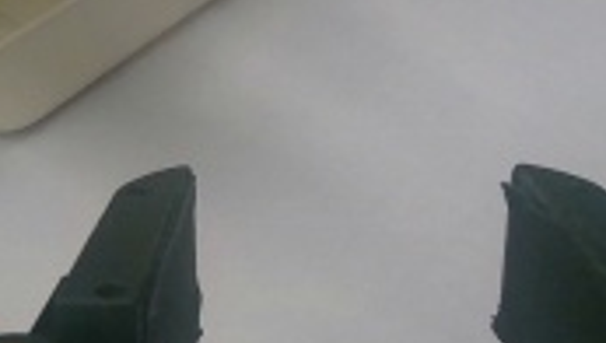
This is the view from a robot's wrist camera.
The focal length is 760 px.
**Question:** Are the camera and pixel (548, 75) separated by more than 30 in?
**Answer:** No.

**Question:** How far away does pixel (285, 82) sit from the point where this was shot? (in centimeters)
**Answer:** 34.3

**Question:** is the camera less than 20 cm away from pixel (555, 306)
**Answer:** Yes.

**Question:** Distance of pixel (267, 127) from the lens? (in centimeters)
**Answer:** 32.5

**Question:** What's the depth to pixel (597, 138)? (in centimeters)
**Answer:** 29.5

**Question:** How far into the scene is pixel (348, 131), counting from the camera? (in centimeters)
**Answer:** 31.6

